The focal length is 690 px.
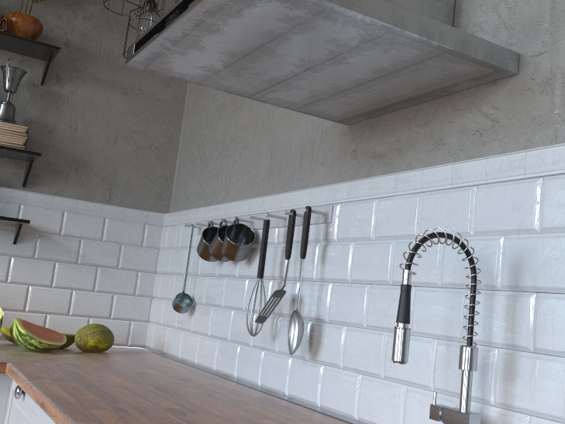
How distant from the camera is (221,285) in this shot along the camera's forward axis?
107 inches

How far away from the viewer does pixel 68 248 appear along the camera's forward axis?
3.26 meters

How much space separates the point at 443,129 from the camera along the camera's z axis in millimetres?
1751

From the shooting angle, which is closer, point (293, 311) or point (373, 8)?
point (373, 8)

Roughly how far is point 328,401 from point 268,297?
517mm

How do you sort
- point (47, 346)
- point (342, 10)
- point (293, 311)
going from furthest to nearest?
point (47, 346)
point (293, 311)
point (342, 10)

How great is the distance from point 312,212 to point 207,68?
56 centimetres

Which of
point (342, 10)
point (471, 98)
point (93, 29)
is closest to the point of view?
point (342, 10)

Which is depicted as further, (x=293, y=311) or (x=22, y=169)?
(x=22, y=169)

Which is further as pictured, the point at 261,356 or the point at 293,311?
the point at 261,356

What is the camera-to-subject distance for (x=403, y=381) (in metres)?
1.67

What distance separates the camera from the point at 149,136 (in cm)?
352

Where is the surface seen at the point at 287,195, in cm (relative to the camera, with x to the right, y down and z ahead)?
(2, -6, 236)

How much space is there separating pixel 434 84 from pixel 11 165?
87.4 inches

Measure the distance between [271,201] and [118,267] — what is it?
4.02 feet

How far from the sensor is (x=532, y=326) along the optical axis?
135 centimetres

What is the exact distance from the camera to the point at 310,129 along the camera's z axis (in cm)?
238

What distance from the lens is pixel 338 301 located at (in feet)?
6.48

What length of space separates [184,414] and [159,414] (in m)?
0.06

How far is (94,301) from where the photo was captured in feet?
10.8

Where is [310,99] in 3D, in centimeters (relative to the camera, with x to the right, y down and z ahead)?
(8, -32, 193)

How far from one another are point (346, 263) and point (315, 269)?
177mm

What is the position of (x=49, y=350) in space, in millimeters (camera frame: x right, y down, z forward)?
(-895, 533, 2711)
